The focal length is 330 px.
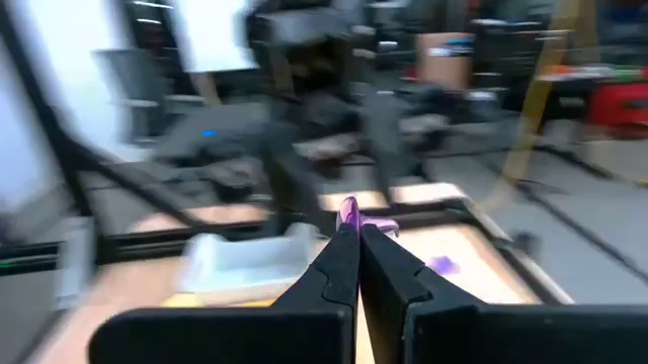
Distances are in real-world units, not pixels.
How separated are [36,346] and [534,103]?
2.920 m

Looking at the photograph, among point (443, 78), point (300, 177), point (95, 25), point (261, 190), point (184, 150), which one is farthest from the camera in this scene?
point (95, 25)

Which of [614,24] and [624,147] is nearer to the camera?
[624,147]

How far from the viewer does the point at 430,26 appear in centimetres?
321.9

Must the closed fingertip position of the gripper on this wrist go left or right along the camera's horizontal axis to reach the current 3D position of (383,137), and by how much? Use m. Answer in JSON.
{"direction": "right", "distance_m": 0.024}

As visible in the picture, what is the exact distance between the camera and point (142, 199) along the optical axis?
58.0cm

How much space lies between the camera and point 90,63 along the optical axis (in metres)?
2.804

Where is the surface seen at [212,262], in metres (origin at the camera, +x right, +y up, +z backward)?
(-0.199, -0.136, -0.548)

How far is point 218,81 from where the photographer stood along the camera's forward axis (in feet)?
10.186

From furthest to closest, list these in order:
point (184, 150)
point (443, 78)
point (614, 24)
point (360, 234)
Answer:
point (614, 24)
point (443, 78)
point (184, 150)
point (360, 234)

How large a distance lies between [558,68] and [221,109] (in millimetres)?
2290

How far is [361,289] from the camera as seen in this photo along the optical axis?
9.0cm

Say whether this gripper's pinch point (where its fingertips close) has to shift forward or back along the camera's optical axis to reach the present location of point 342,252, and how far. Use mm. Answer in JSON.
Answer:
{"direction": "back", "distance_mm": 28}

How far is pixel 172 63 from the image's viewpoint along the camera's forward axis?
9.865ft

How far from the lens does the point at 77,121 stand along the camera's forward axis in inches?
116.42

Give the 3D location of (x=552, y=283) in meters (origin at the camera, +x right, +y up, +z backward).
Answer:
(0.344, -0.159, -0.503)

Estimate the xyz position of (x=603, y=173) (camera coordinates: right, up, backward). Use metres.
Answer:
(2.233, 0.064, -2.649)

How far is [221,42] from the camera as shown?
2873 mm

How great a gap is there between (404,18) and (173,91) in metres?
2.308

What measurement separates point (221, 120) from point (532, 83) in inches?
77.82

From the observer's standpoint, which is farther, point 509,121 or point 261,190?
point 509,121

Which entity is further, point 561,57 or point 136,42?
point 136,42

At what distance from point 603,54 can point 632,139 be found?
1.003m

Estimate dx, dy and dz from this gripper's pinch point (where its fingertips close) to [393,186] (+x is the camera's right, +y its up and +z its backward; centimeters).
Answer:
(2.6, 1.5, -8.3)

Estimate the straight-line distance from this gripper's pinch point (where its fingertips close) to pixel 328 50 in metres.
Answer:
0.154

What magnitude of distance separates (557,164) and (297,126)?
332.8cm

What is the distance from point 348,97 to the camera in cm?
24.3
